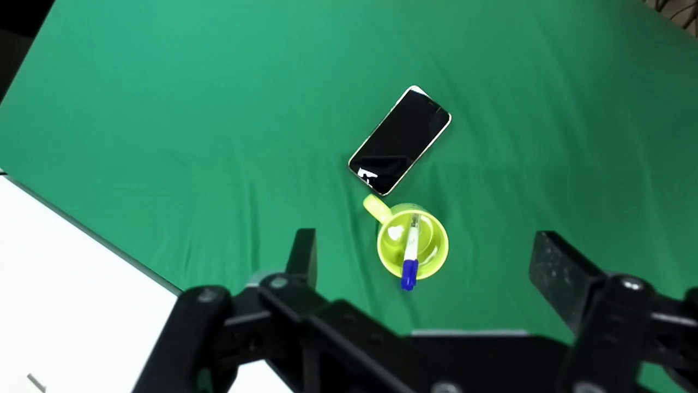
(1) From where this photo was taken, how far away is the surface at (360, 271)? Tell me briefly.
Solution: Maybe 58.9 centimetres.
(2) Tell me the distance from the camera to the surface at (262, 49). Answer in a sentence.
Solution: It's 56.4 centimetres away.
(3) The surface at (501, 187) is less than 100 centimetres from camera, true?
Solution: Yes
(4) Which one is less deep in the scene, the surface at (590, 293) or the surface at (482, 113)? Answer in a sentence.
Solution: The surface at (590, 293) is closest.
(5) Could you estimate how far the surface at (135, 350) is from the camera? Tell me briefly.
Solution: About 62.6 centimetres from the camera.
(6) Please determine how far apart the surface at (135, 350) and the surface at (482, 113) are. Tell me briefly.
Solution: About 63.3 centimetres, straight-line.
(7) Work out how far the surface at (101, 30) is from the camera's viewpoint. Tell me briefly.
Solution: 57.5 centimetres, roughly.
(8) Please give distance of the surface at (501, 187) from the surface at (360, 271). Answer in a sentence.
Solution: That's roughly 23.4 centimetres.
